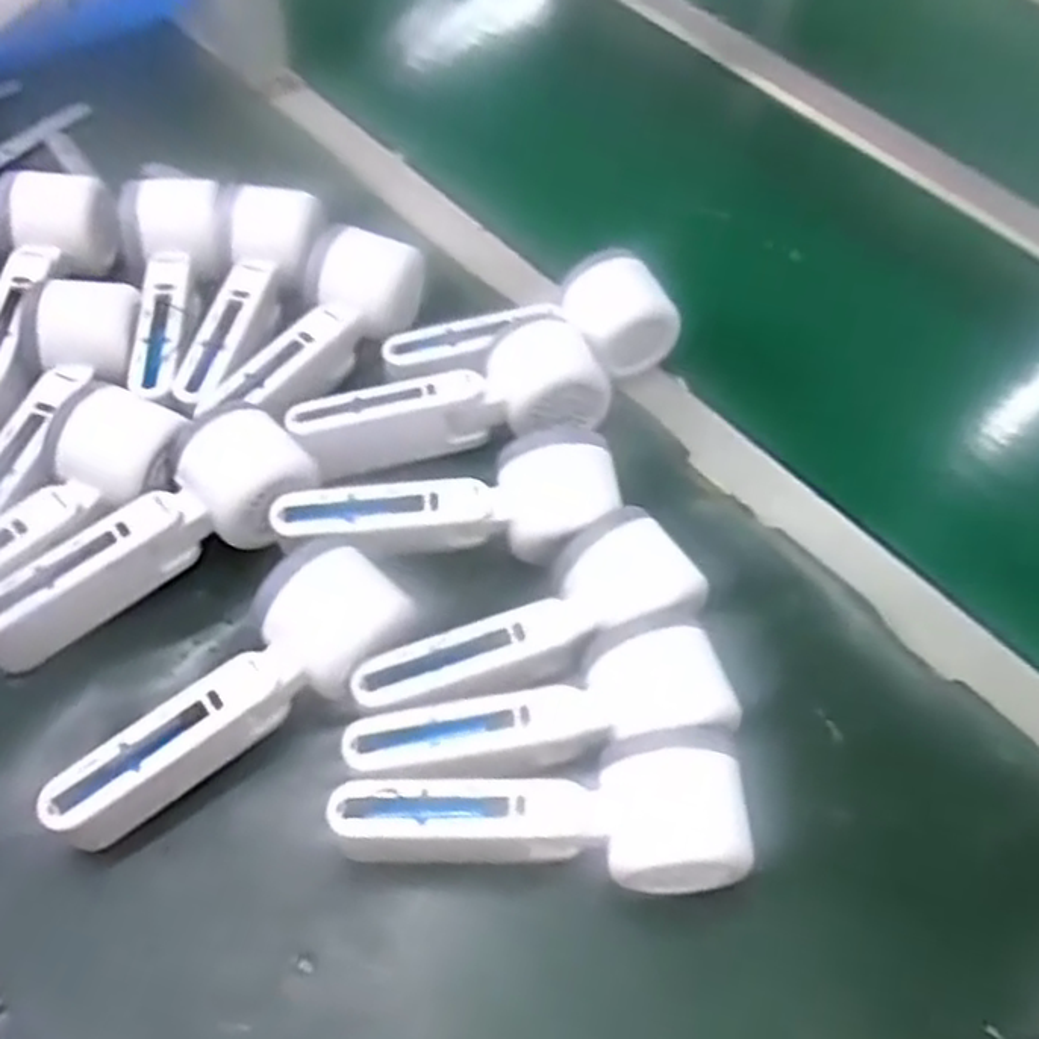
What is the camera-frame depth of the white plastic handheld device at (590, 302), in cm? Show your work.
Edges: (390, 377), (651, 272)
Physical size parallel to the image plane ≈ 16.0 cm
Size in the image = √((651 − 390)² + (377 − 272)²) = 281 px
Focal length ≈ 970 px
Depth = focal length × physical size ÷ size in the image = 970 × 16.0 ÷ 281 = 55.2 cm
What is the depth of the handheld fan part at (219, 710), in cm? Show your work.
Edges: (76, 849), (376, 567)
Physical size parallel to the image plane ≈ 17.7 cm
Size in the image = √((376 − 76)² + (849 − 567)²) = 412 px
Depth = focal length × physical size ÷ size in the image = 970 × 17.7 ÷ 412 = 41.7 cm
